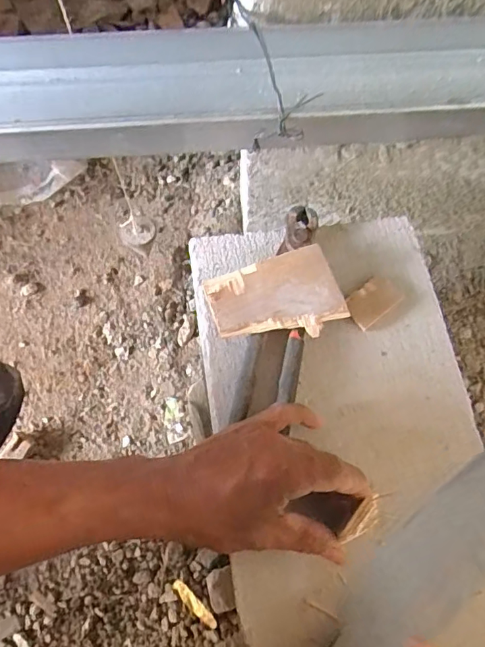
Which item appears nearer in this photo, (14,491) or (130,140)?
(14,491)

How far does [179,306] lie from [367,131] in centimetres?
35.9

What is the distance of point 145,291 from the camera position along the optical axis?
63.0 cm

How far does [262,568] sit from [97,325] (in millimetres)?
384

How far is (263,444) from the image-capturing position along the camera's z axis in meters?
0.29

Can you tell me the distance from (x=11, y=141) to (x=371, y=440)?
0.32 m

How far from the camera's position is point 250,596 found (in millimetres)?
327

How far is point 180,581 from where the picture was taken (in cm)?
52.2

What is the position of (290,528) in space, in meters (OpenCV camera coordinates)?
(0.029, 0.123, 0.294)

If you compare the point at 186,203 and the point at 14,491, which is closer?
the point at 14,491

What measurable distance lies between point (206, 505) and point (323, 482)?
6.9 cm

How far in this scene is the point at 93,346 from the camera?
0.61 meters

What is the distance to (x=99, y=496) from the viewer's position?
0.894 ft

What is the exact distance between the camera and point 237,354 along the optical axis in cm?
38.6

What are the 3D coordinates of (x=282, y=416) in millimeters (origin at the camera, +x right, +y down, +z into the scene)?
(27, 64, 337)

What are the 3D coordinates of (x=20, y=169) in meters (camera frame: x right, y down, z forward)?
(-0.322, -0.223, 0.708)

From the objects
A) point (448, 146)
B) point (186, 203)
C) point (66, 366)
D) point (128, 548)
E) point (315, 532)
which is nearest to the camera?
point (315, 532)

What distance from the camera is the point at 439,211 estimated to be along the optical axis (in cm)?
59.2

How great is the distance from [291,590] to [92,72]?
38.7cm

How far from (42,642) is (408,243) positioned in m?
0.54

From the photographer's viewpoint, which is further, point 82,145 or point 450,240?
point 450,240

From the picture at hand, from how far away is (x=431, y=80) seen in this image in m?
0.36

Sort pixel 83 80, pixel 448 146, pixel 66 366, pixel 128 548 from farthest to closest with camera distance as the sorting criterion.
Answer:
1. pixel 66 366
2. pixel 128 548
3. pixel 448 146
4. pixel 83 80
